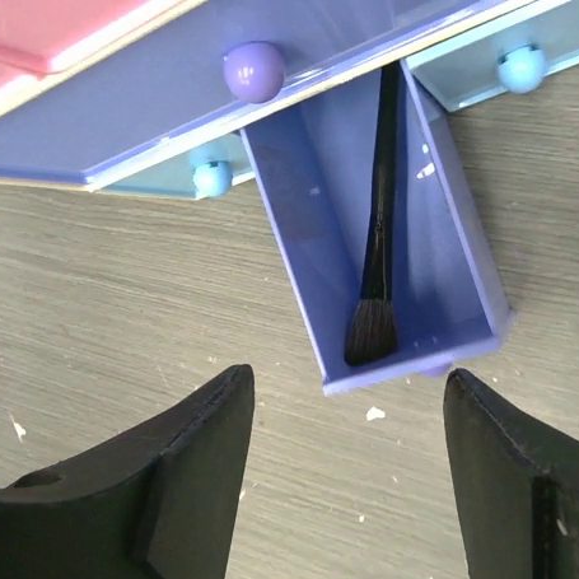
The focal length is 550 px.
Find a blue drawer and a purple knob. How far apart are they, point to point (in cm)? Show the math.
Blue drawer: at (146, 104), depth ≈ 18.6 cm
Purple knob: at (256, 60), depth ≈ 16.4 cm
Offset across the image ≈ 4.2 cm
Depth offset = 18.6 − 16.4 = 2.2 cm
Total distance = √(offset across the image² + depth offset²) = √(4.2² + 2.2²) = 4.7 cm
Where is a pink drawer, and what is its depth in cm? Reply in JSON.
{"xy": [34, 34], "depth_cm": 13.0}
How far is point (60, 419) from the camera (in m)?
0.386
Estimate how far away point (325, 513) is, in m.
0.320
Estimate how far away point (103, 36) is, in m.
0.137
